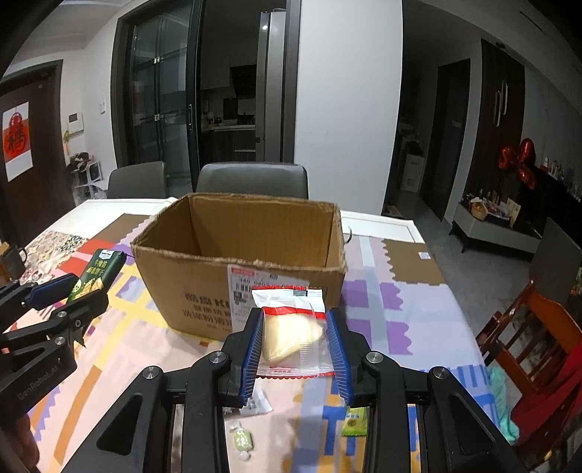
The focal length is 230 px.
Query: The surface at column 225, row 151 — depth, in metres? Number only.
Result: 3.32
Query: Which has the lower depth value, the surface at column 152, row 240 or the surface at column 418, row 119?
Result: surface at column 152, row 240
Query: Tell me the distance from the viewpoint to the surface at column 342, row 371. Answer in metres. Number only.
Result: 0.07
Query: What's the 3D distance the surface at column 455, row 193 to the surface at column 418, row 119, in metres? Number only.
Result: 1.70
